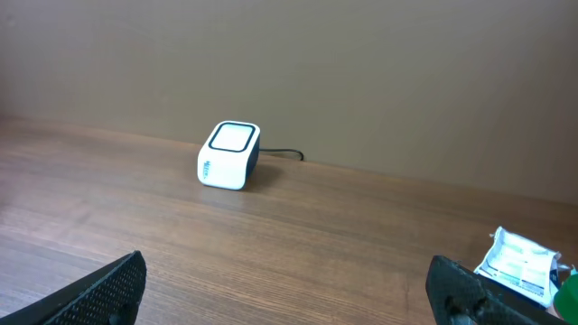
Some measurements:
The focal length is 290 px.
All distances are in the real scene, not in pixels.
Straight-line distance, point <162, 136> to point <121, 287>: 28 in.
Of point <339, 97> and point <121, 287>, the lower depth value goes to point <121, 287>.
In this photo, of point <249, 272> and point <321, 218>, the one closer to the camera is point <249, 272>.
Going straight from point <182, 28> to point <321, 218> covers 19 in.
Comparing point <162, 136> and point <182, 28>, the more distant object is point <162, 136>.
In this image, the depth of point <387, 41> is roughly 20 in.
